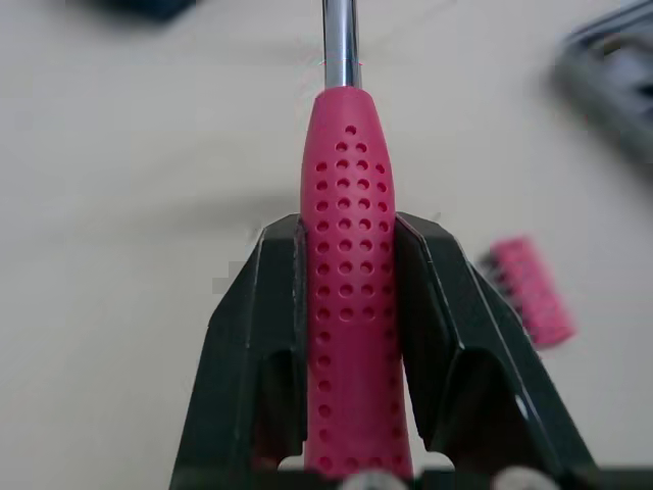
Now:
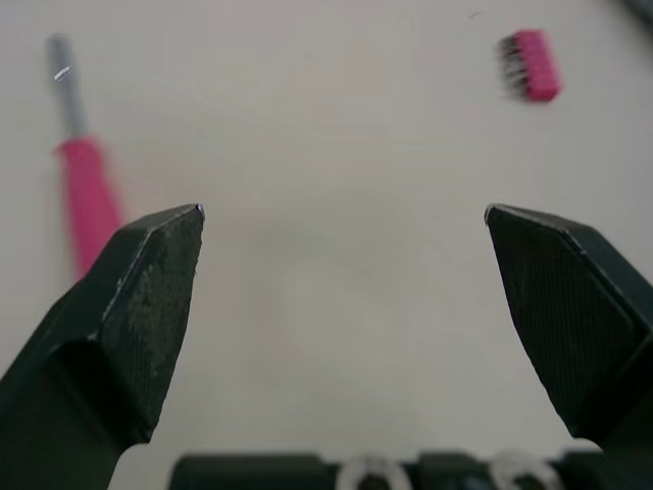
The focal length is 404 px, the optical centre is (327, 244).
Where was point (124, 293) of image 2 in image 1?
on the gripper
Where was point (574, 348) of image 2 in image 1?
on the gripper
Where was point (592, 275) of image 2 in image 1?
on the gripper
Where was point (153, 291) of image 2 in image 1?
on the gripper
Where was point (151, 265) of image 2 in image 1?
on the gripper
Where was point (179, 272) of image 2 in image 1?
on the gripper
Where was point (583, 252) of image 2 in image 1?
on the gripper
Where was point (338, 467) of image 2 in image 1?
on the gripper
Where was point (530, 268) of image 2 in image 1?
on the gripper
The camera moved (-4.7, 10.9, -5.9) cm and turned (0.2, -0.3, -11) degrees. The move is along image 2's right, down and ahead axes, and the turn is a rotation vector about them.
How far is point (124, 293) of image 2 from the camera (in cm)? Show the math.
Same point in image 1: it moves with the camera, so can't triangulate
Depth by eye ≈ 5.9 cm
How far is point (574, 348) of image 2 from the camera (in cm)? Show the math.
Same point in image 1: it moves with the camera, so can't triangulate
Depth by eye ≈ 6.6 cm
